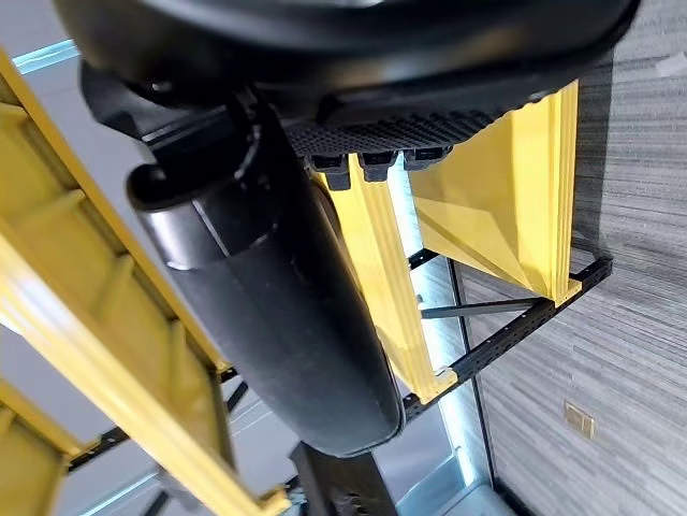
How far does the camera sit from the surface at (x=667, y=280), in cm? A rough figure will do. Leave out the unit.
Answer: 72
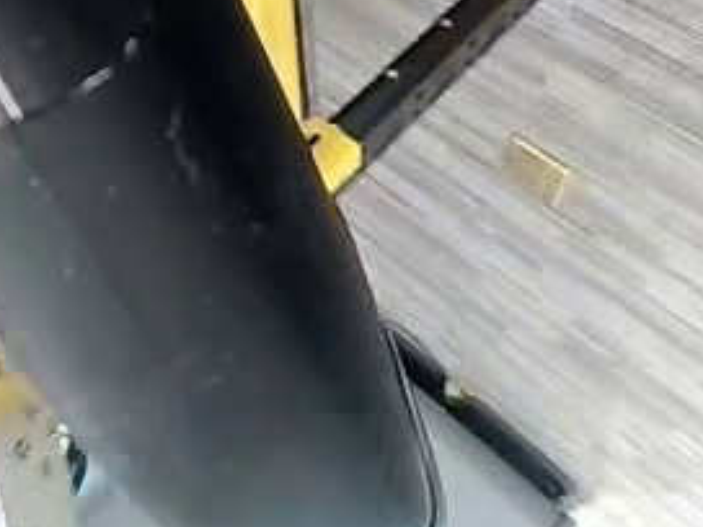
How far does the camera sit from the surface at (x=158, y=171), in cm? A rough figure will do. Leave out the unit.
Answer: 7
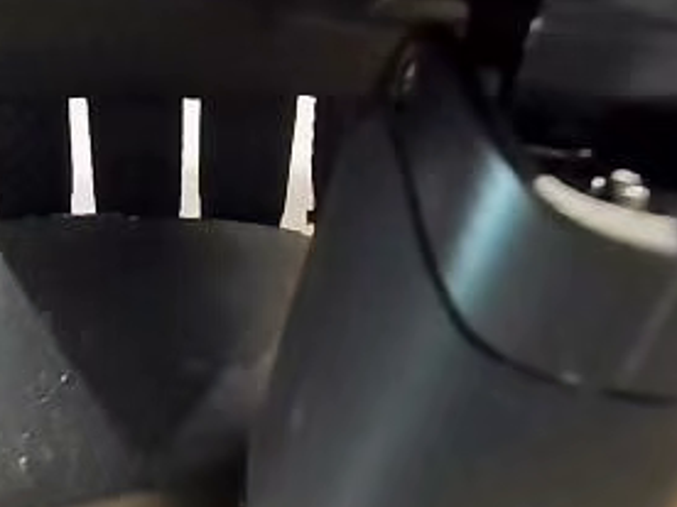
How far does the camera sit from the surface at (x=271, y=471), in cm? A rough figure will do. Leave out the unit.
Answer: 8
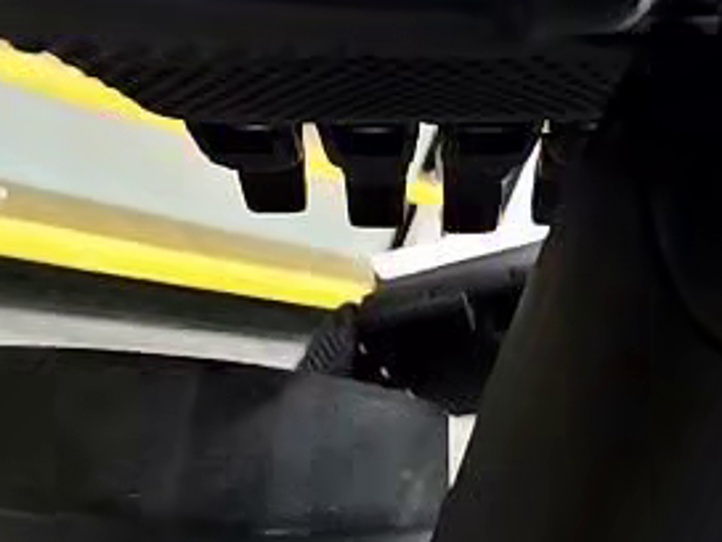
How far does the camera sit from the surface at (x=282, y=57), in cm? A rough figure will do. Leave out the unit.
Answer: 7
